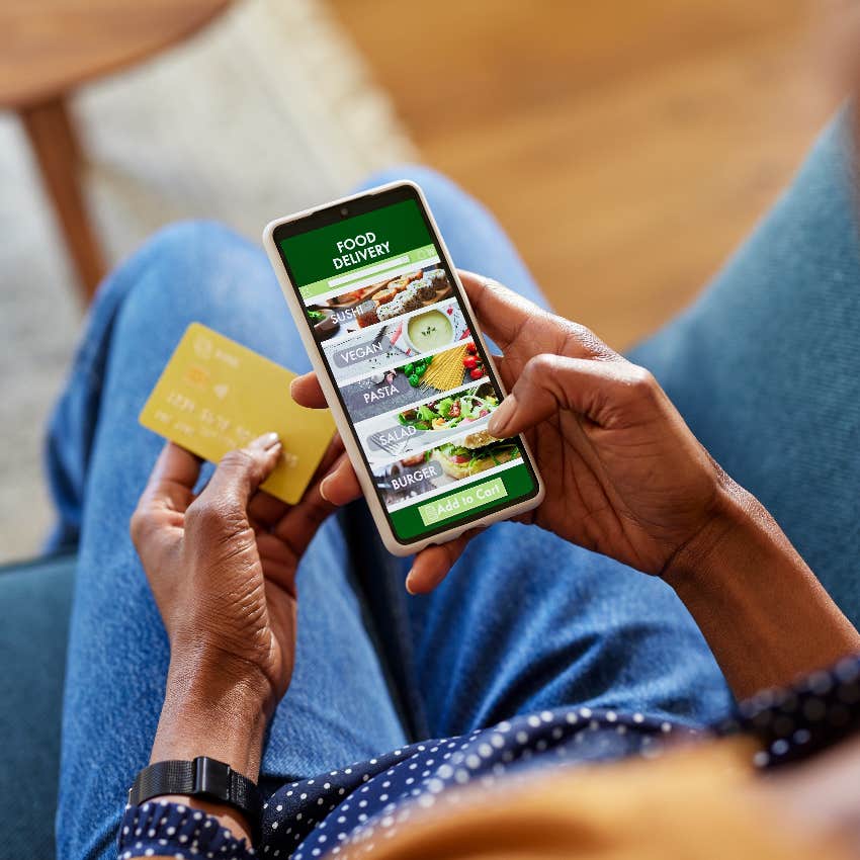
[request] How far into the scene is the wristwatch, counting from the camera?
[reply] around 22.0 in
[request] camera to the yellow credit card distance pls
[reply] around 26.9 in
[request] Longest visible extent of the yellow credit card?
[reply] around 3.3 in
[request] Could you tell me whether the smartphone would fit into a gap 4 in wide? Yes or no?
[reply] yes
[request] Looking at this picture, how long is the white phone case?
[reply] around 6.1 in
